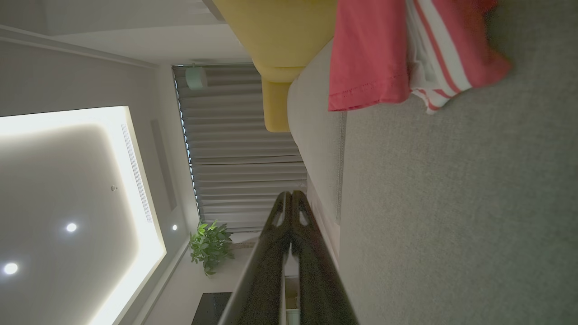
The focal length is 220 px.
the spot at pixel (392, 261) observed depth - 21.7 centimetres
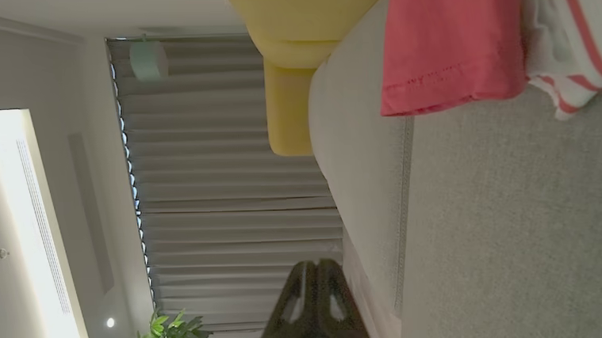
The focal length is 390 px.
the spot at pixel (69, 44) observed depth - 347.3 centimetres
